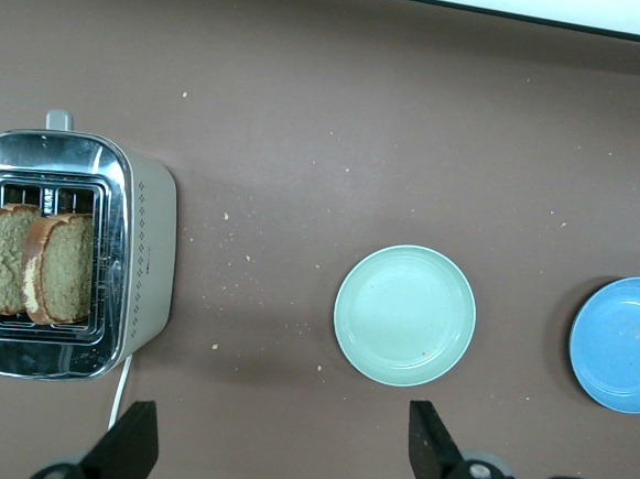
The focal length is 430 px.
(1) Compute the depth of the point at [240, 131] in camera coordinates.
A. 23 in
B. 13 in
C. 43 in
Solution: A
(2) Compute the depth of the point at [99, 292] in camera coordinates.
A. 9 in
B. 16 in
C. 28 in
Solution: B
(3) Compute the depth of the point at [36, 2] in camera coordinates.
A. 3 in
B. 23 in
C. 12 in
D. 6 in
Solution: B
(4) Compute the depth of the point at [581, 87] in camera coordinates.
A. 13 in
B. 24 in
C. 91 in
D. 47 in
Solution: B
(5) Compute the depth of the point at [108, 349] in camera coordinates.
A. 27 in
B. 10 in
C. 16 in
Solution: C
(6) Compute the depth of the point at [396, 9] in camera coordinates.
A. 13 in
B. 7 in
C. 24 in
Solution: C
(7) Estimate the distance from the camera to the point at [457, 7].
A. 43 in
B. 24 in
C. 13 in
Solution: B
